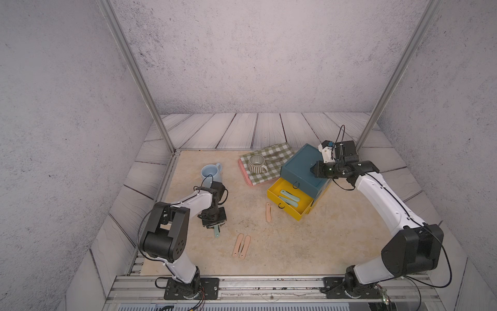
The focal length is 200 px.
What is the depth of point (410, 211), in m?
0.47
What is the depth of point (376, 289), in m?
0.74
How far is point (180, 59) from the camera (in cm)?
86.8
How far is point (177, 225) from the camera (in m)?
0.48
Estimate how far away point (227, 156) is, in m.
1.21
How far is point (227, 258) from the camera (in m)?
0.82
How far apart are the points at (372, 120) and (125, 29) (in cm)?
124.0
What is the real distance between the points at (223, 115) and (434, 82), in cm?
92.2
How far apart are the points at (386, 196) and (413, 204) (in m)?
0.50
